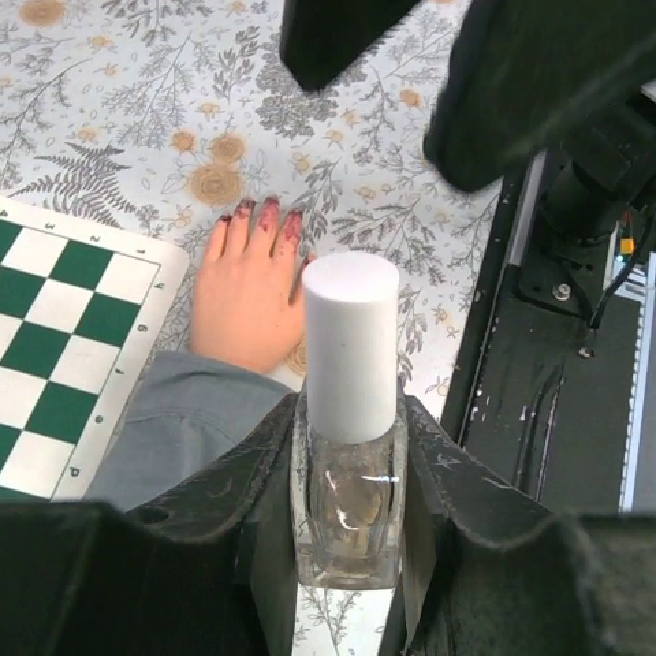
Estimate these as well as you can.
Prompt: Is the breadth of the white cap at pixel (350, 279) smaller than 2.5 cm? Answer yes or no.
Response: Yes.

